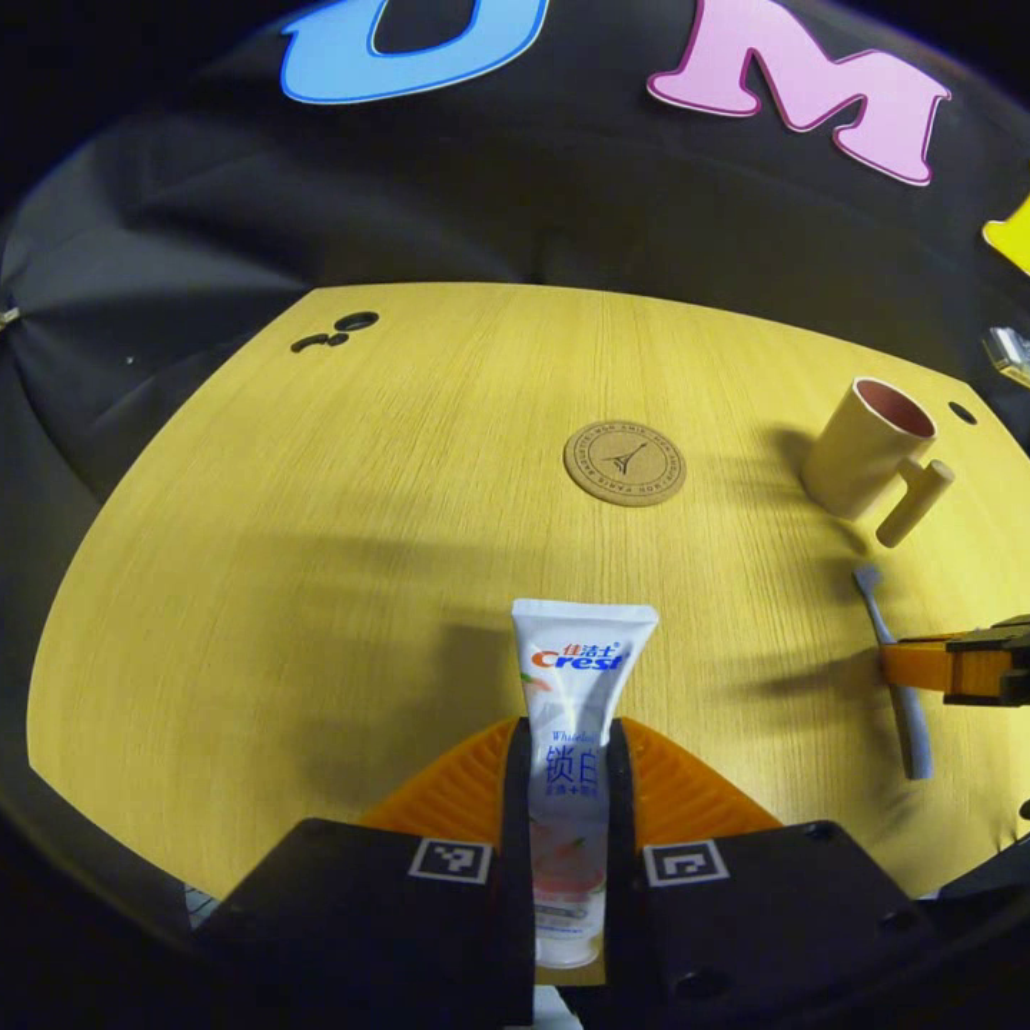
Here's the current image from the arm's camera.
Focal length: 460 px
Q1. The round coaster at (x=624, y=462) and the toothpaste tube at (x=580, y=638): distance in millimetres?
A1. 216

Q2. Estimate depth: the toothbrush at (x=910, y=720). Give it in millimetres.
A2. 214

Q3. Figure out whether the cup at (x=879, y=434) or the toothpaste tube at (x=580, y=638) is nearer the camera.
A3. toothpaste tube

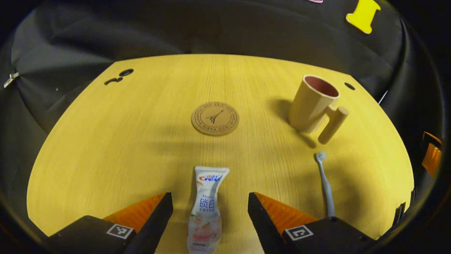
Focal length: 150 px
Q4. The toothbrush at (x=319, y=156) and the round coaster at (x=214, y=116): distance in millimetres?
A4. 220

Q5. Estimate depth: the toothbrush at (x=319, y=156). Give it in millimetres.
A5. 231

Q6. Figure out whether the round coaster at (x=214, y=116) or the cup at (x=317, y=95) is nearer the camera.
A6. cup

